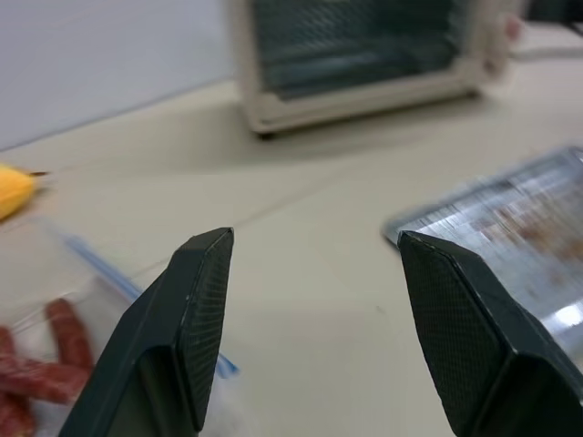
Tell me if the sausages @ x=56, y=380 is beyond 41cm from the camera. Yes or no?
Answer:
No.
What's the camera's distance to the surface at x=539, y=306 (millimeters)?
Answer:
204mm.
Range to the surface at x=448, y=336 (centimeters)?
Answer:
7.4cm.
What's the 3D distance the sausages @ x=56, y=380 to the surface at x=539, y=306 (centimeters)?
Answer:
27.2cm.
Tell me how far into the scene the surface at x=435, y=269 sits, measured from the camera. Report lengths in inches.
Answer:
3.2in.
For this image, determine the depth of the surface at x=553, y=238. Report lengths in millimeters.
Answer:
249mm.
